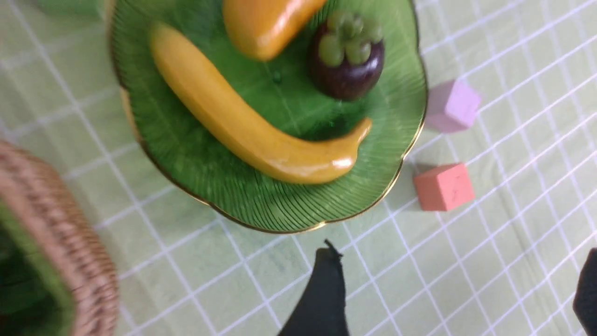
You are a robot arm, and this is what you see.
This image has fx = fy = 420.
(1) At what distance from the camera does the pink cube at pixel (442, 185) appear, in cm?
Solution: It's 39.4 centimeters away.
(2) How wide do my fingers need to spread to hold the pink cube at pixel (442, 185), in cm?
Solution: 4.9 centimeters or so.
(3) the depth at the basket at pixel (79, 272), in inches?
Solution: Its depth is about 8.9 inches.
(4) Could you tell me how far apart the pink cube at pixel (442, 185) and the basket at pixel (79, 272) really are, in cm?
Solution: Somewhere around 30.4 centimeters.
